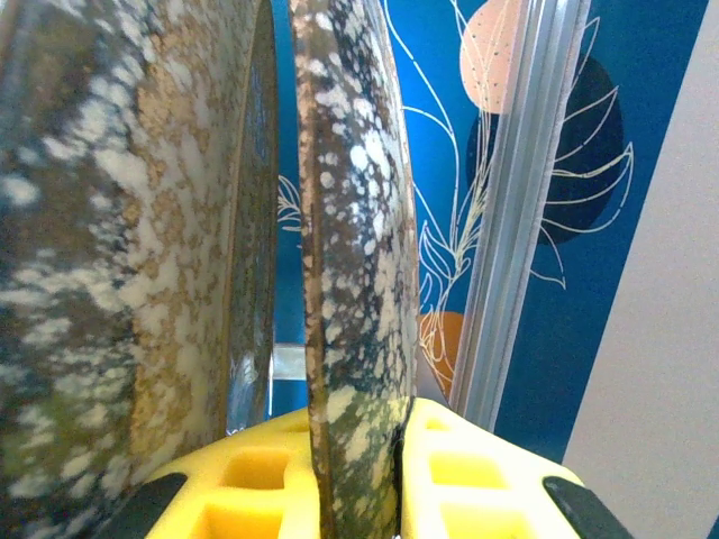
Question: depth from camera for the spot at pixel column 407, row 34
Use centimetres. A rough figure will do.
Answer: 35 centimeters

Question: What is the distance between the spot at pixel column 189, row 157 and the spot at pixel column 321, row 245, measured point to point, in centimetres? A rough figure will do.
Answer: 3 centimeters

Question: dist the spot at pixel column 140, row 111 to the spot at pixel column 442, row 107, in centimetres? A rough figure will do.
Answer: 35 centimeters

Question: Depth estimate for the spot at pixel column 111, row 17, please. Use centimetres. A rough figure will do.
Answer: 6 centimeters

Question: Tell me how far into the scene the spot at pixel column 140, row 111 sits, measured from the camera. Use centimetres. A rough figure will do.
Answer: 6 centimeters

